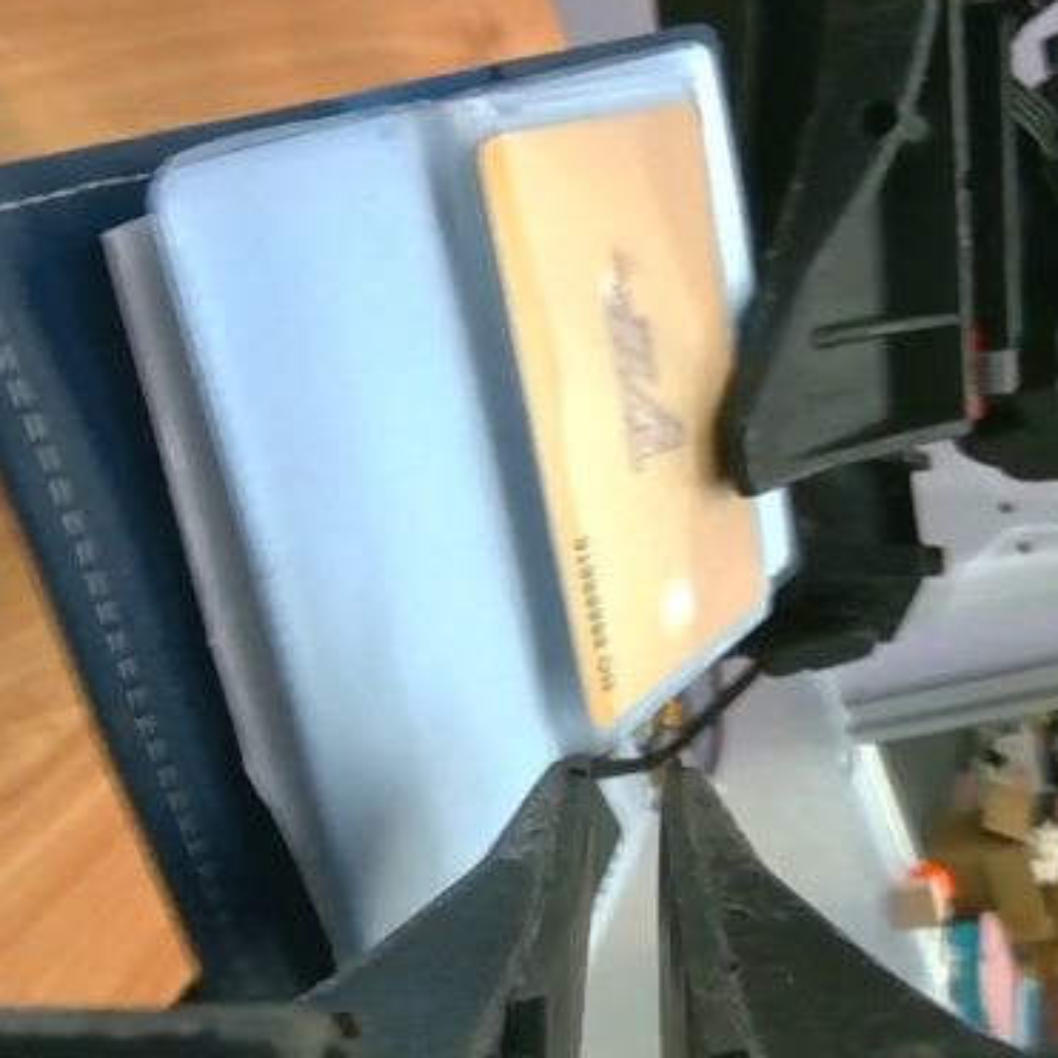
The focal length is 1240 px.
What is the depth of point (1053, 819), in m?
4.703
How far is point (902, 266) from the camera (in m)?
0.254
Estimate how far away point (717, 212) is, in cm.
20.3
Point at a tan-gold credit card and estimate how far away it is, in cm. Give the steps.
Position in the image: (600, 183)
Edge pixels: (585, 121), (685, 668)
Size in the image = sqrt((685 - 585)**2 + (668 - 121)**2) = 556 px
Actual size ~ 8.5 cm
Depth = focal length * actual size / size in the image = 1240 * 8.5 / 556 = 19.0 cm
